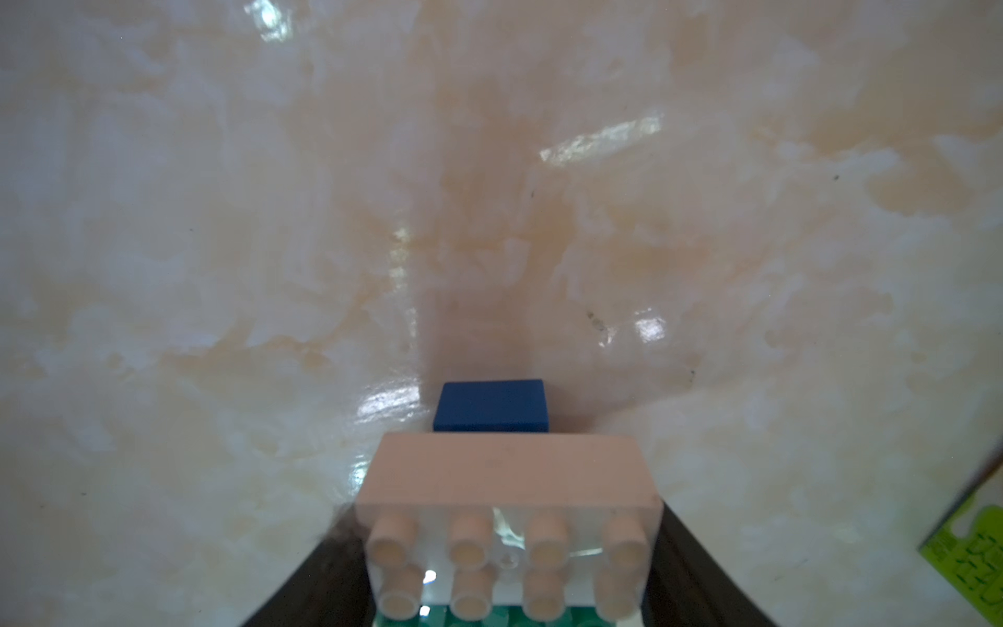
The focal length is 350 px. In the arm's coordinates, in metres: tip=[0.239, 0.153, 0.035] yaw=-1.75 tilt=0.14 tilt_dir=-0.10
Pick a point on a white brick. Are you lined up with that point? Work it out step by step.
White brick: pixel (511, 498)
Where the gripper would land: (502, 508)
Gap right in the picture ≈ 0.002 m
Gap up in the picture ≈ 0.023 m
Picture right, in the arm's axes = (cos(yaw), sin(yaw)) = (cos(-1.75), sin(-1.75)) = (-0.178, -0.984)
Picture up, in the arm's axes = (-sin(yaw), cos(yaw)) = (0.984, -0.178)
Move = gap right × picture right + gap up × picture up = 0.002 × (-0.178, -0.984) + 0.023 × (0.984, -0.178) = (0.022, -0.006) m
Goal = tip + move = (0.239, 0.153) + (0.022, -0.006) = (0.261, 0.147) m
Length of the move = √(0.022² + (-0.006)²) = 0.023 m
Lined up (within 0.02 m)? 0.023 ≥ 0.02, so no
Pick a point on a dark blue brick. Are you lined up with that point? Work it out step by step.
Dark blue brick: pixel (491, 406)
Where the gripper would land: (502, 508)
Gap right in the picture ≈ -0.003 m
Gap up in the picture ≈ 0.022 m
Picture right, in the arm's axes = (cos(yaw), sin(yaw)) = (cos(-1.75), sin(-1.75)) = (-0.178, -0.984)
Picture up, in the arm's axes = (-sin(yaw), cos(yaw)) = (0.984, -0.178)
Move = gap right × picture right + gap up × picture up = -0.003 × (-0.178, -0.984) + 0.022 × (0.984, -0.178) = (0.022, -0.001) m
Goal = tip + move = (0.239, 0.153) + (0.022, -0.001) = (0.261, 0.152) m
Length of the move = √(0.022² + (-0.001)²) = 0.022 m
Lined up (within 0.02 m)? 0.022 ≥ 0.02, so no
